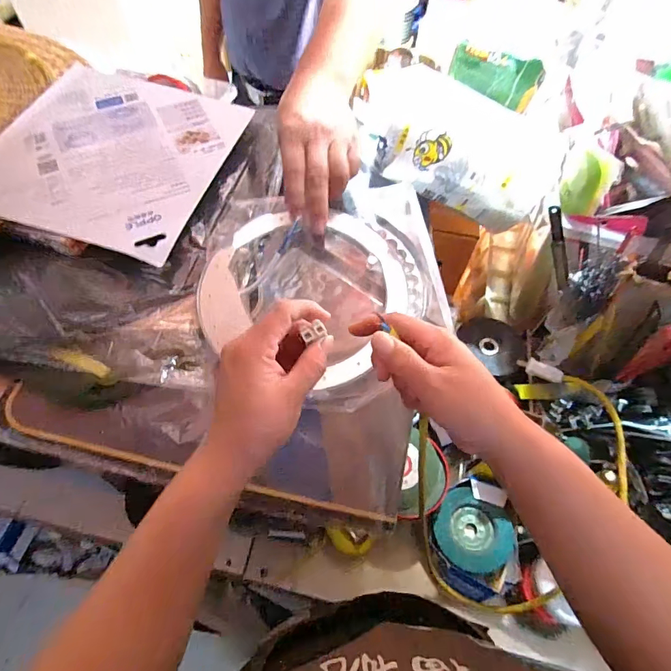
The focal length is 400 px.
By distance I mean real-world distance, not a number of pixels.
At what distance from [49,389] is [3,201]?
0.219 meters

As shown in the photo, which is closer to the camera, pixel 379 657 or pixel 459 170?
pixel 379 657

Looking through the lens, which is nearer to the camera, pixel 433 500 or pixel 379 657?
pixel 379 657

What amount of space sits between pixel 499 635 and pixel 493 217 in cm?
52.5

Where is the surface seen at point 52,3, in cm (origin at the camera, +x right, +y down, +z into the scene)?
(-116.2, -136.7, 162.7)

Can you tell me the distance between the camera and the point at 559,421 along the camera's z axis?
0.494 metres

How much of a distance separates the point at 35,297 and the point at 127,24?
1.936 meters

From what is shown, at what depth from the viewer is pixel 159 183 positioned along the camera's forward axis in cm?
43.6

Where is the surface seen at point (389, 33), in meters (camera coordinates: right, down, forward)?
(0.285, -1.608, 2.104)

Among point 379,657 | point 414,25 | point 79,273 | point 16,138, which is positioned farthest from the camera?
point 414,25

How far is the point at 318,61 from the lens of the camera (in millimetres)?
458

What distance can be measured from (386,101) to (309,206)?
0.200 meters

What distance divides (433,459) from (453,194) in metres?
0.348

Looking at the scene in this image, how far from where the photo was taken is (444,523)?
1.700 feet

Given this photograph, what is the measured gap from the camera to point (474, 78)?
514 millimetres

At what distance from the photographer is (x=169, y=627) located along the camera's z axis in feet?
0.860

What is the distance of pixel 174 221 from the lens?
1.368 feet

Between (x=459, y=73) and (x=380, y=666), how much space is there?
0.622 metres

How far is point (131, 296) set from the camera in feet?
1.314

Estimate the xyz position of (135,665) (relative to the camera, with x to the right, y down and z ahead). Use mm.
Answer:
(-125, 206, 246)

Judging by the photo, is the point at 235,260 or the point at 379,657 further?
the point at 235,260

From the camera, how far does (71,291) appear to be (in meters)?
0.388

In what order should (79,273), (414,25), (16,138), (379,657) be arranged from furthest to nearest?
(414,25) > (16,138) > (79,273) > (379,657)
